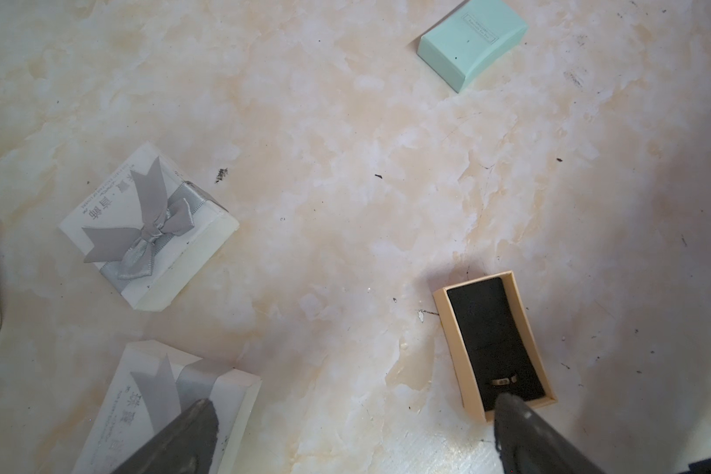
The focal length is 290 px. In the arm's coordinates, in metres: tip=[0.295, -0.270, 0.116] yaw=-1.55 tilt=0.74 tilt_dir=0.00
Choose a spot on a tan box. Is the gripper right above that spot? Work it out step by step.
Tan box: at (487, 330)
Spot straight below the gripper: (350, 375)
Offset right in the picture ≈ 0.090 m
Offset up in the picture ≈ 0.026 m
Picture right, in the arm's axes = (cos(yaw), sin(yaw)) = (cos(-1.55), sin(-1.55)) = (0.021, -1.000)
Picture up, in the arm's axes = (-sin(yaw), cos(yaw)) = (1.000, 0.021)
Move = offset right × picture right + offset up × picture up = 0.090 × (0.021, -1.000) + 0.026 × (1.000, 0.021) = (0.028, -0.089) m
New position = tip + move = (0.295, -0.270) + (0.028, -0.089) = (0.323, -0.359) m
Length of the move = √(0.028² + (-0.089)²) = 0.093 m
Lined up (within 0.02 m)? 0.093 ≥ 0.02, so no
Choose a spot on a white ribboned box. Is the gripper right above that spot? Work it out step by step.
White ribboned box: at (109, 208)
Spot straight below the gripper: (350, 375)
Offset right in the picture ≈ -0.149 m
Offset up in the picture ≈ 0.094 m
Picture right, in the arm's axes = (cos(yaw), sin(yaw)) = (cos(-1.55), sin(-1.55)) = (0.021, -1.000)
Picture up, in the arm's axes = (-sin(yaw), cos(yaw)) = (1.000, 0.021)
Move = offset right × picture right + offset up × picture up = -0.149 × (0.021, -1.000) + 0.094 × (1.000, 0.021) = (0.091, 0.151) m
New position = tip + move = (0.295, -0.270) + (0.091, 0.151) = (0.386, -0.119) m
Length of the move = √(0.091² + 0.151²) = 0.176 m
Lined up (within 0.02 m)? 0.176 ≥ 0.02, so no
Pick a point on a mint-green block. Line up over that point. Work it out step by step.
Mint-green block: at (484, 28)
Spot straight below the gripper: (350, 375)
Offset right in the picture ≈ 0.111 m
Offset up in the picture ≈ 0.254 m
Picture right, in the arm's axes = (cos(yaw), sin(yaw)) = (cos(-1.55), sin(-1.55)) = (0.021, -1.000)
Picture up, in the arm's axes = (-sin(yaw), cos(yaw)) = (1.000, 0.021)
Move = offset right × picture right + offset up × picture up = 0.111 × (0.021, -1.000) + 0.254 × (1.000, 0.021) = (0.256, -0.106) m
New position = tip + move = (0.295, -0.270) + (0.256, -0.106) = (0.551, -0.376) m
Length of the move = √(0.256² + (-0.106)²) = 0.277 m
Lined up before moving (within 0.02 m)? 0.277 ≥ 0.02, so no
